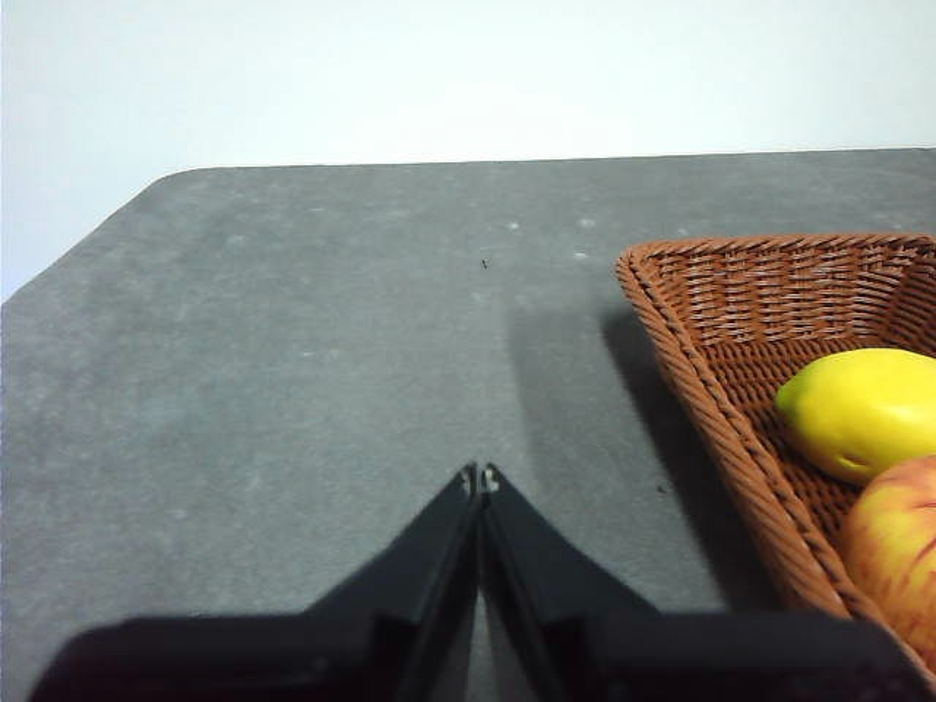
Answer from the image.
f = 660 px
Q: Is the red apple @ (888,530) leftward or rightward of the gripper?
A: Right
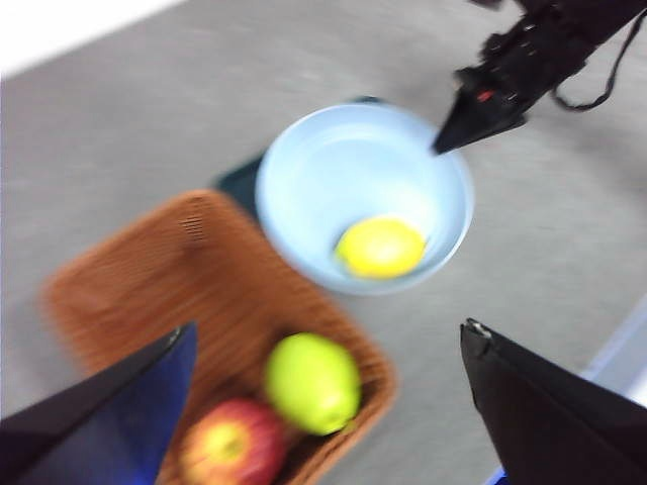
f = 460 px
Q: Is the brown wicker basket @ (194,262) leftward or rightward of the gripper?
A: Left
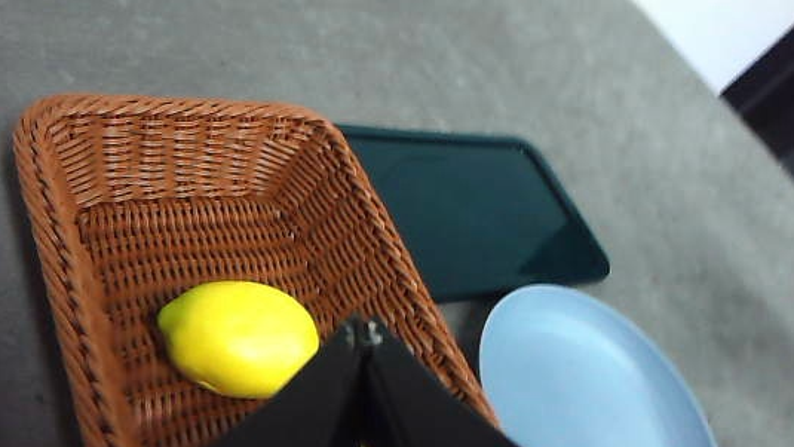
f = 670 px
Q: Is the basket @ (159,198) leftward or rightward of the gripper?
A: Left
